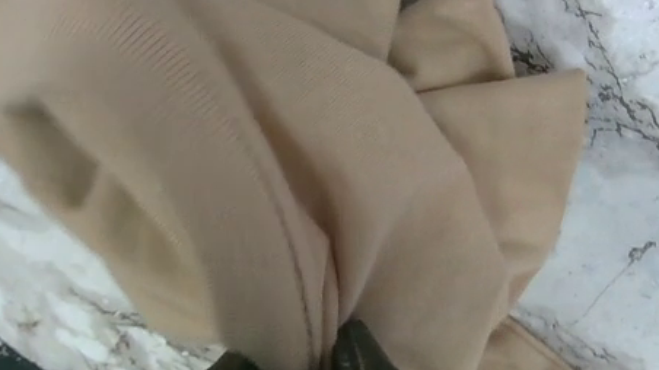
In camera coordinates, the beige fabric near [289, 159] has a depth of 12.7 cm.
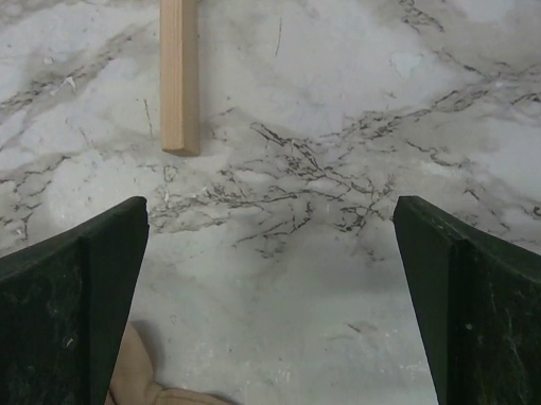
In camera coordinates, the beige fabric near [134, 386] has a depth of 20.3 cm.
